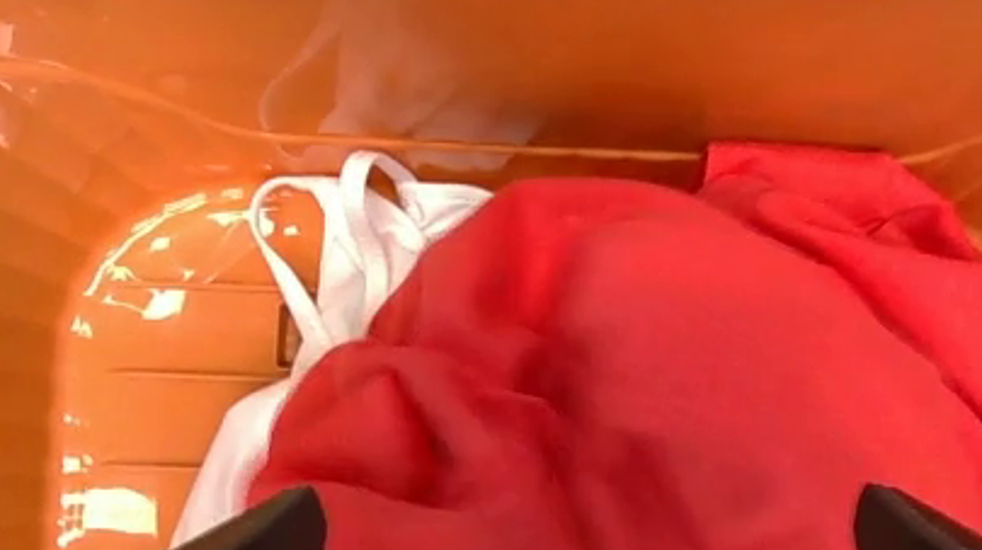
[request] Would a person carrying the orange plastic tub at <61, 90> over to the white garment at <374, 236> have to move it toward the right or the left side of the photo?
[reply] right
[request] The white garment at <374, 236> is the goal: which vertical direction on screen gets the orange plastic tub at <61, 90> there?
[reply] down
